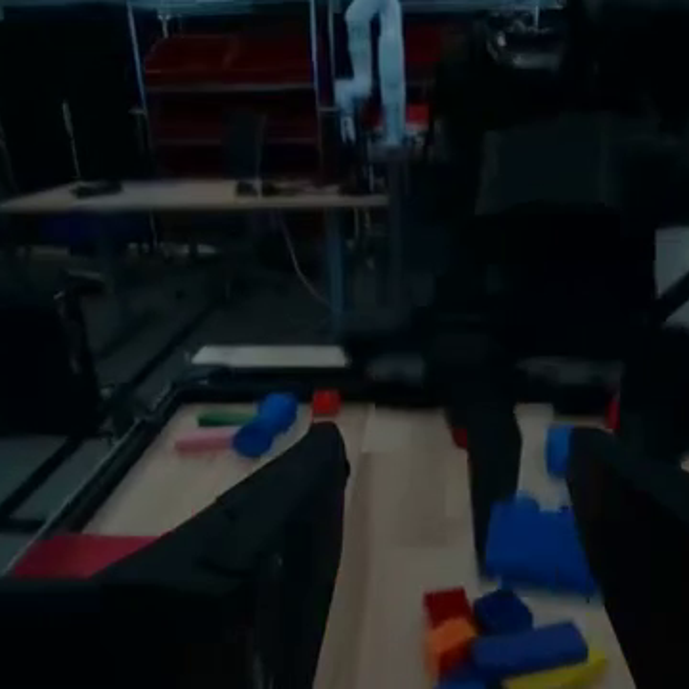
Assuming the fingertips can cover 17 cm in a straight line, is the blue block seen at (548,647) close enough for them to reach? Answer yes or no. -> No
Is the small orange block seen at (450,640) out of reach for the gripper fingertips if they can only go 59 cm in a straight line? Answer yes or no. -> No
